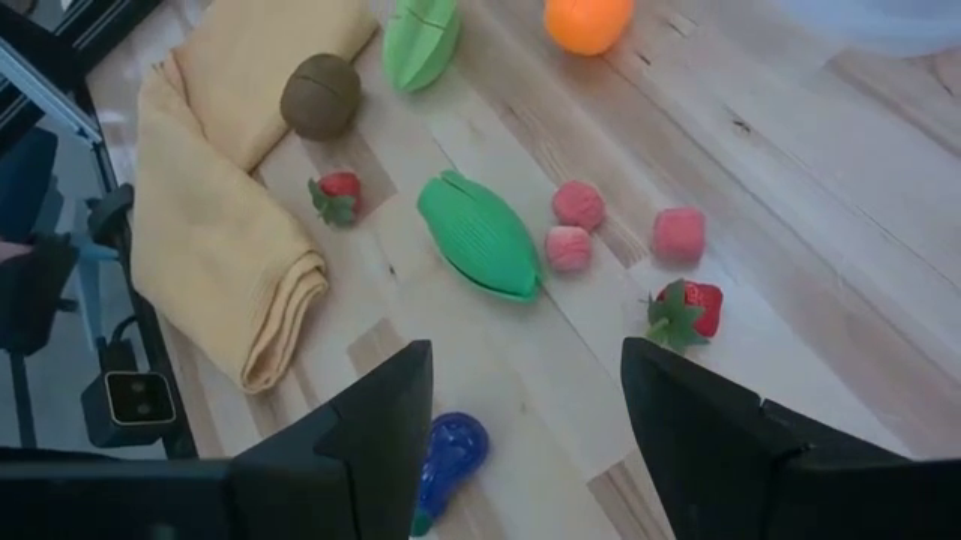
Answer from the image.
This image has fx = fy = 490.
left/right distance from the fingertips to the strawberry at [335, 189]
(Unit: millimeters) Leave out the unit. Count right as positive.
-113
left/right distance from the fingertips to the yellow cloth at [225, 257]
(Unit: millimeters) Leave out the unit. Positive means right.
-206
Along the approach vector, what's the offset from the TCP to the yellow cloth at [225, 257] in millimeters? Leave out the unit.
254
Suppose you drive the end effector forward by 540 mm. Would you still come up short of the strawberry at [335, 189]? Answer yes or no.
No
